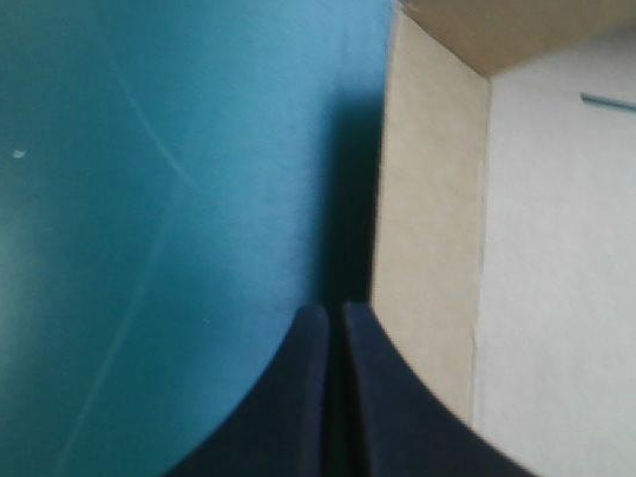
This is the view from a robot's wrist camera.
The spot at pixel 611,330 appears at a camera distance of 13.2 in.
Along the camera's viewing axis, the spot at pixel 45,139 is 10.8 in out.
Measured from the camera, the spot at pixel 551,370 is 12.8 in away.
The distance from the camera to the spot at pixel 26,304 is 10.6 in.
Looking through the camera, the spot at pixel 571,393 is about 12.9 in away.
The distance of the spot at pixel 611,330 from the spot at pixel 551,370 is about 1.8 in.
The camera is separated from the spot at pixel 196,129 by 11.4 in.
